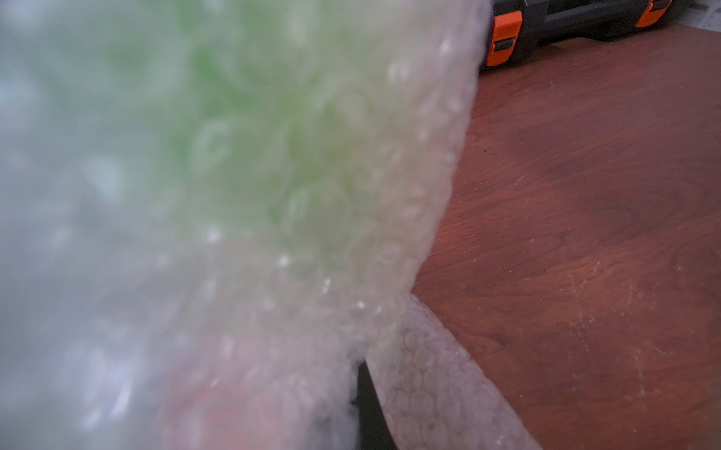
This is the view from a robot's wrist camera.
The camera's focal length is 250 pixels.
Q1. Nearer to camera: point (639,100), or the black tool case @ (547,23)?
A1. Point (639,100) is in front.

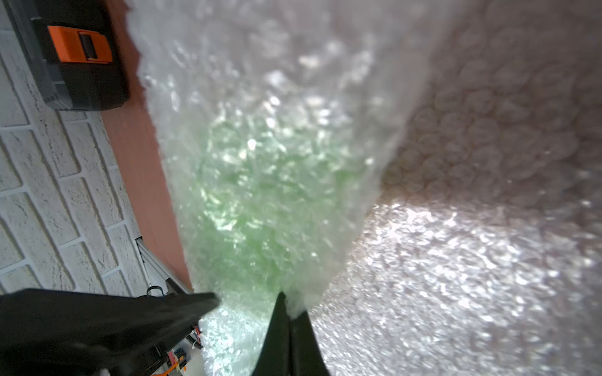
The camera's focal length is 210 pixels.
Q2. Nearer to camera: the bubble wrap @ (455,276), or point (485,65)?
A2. Point (485,65) is in front.

